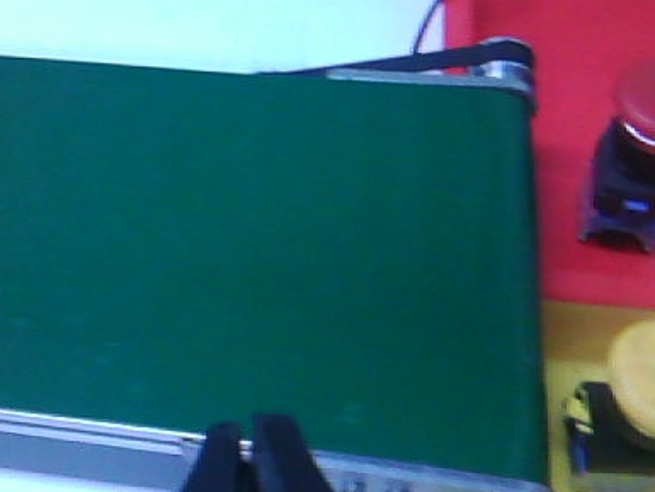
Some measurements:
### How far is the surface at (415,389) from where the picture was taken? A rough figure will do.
10 inches.

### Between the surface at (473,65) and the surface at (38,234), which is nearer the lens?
The surface at (38,234).

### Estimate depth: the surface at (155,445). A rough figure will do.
10 inches.

